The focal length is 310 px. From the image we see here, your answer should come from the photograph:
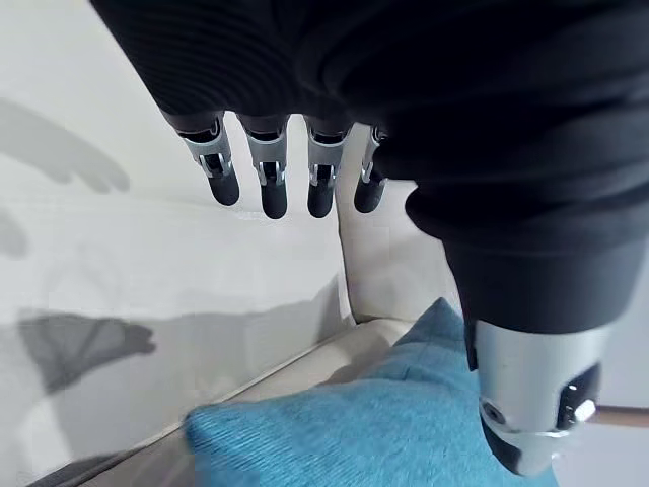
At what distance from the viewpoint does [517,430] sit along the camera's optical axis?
0.08 m

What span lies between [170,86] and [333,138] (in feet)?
0.23

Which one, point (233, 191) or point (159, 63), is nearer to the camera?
point (159, 63)

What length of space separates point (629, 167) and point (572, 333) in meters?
0.03

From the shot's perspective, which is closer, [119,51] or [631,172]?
[631,172]

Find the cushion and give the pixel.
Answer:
(385, 427)

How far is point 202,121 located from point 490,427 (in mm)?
127

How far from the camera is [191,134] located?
0.383ft

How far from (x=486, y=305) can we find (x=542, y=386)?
0.03m

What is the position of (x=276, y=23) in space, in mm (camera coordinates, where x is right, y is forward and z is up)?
(-10, 55, 41)

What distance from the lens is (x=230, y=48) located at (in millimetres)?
63

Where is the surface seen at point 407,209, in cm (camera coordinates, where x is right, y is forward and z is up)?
(1.8, 7.2, 1.0)

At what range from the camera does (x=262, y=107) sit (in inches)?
3.26

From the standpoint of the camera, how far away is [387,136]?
0.06 meters

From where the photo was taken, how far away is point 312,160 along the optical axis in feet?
0.53

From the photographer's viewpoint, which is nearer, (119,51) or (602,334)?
(602,334)

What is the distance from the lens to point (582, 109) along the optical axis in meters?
0.04

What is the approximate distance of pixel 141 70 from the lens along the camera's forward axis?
7.4 centimetres
